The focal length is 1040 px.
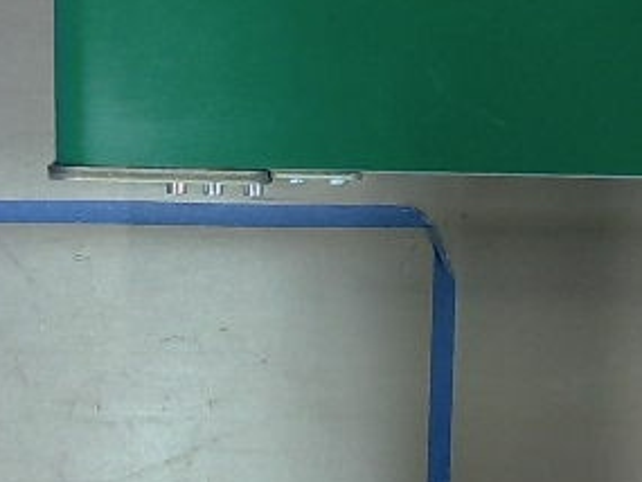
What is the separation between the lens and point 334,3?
1.229 feet

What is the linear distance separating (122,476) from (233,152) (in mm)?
171

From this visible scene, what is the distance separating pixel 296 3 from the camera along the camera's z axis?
1.230 feet

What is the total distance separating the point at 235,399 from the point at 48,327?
0.087m

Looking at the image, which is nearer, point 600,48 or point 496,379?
point 600,48

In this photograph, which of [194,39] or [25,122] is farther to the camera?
[25,122]

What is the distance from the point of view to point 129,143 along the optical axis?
1.245ft

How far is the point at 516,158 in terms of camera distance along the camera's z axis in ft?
1.232

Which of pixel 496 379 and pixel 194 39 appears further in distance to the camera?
pixel 496 379

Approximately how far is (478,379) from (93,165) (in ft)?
0.624

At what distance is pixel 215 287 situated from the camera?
455mm

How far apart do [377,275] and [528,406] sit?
0.088 m

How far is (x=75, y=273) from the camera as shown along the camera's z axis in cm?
45.6

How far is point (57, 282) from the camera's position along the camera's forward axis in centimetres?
45.7

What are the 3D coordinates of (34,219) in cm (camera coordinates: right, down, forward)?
(-12.3, -0.9, 45.5)

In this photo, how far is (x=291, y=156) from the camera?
1.240 feet

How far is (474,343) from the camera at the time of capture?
1.488 ft

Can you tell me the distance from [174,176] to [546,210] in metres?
0.164

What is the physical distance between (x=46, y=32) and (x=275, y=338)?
0.535 feet

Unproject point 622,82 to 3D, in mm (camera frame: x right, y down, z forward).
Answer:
(108, -57, 373)

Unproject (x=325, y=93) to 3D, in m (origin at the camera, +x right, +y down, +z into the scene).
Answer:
(0.002, -0.053, 0.377)
